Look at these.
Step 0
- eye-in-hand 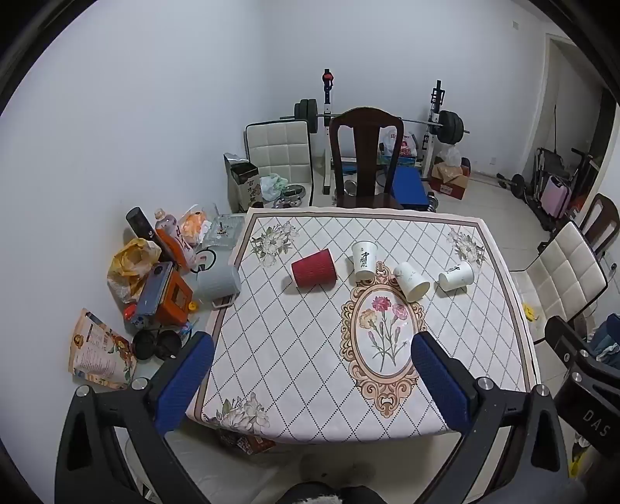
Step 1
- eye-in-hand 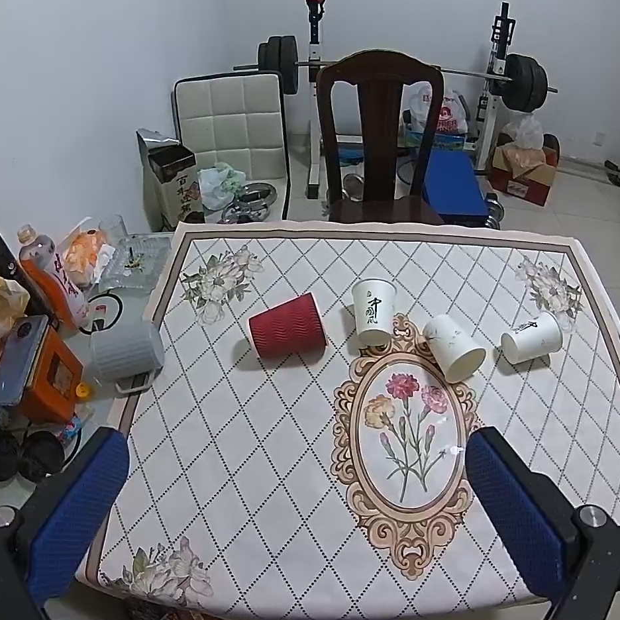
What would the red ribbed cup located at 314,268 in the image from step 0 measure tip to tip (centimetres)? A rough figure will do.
roughly 10cm
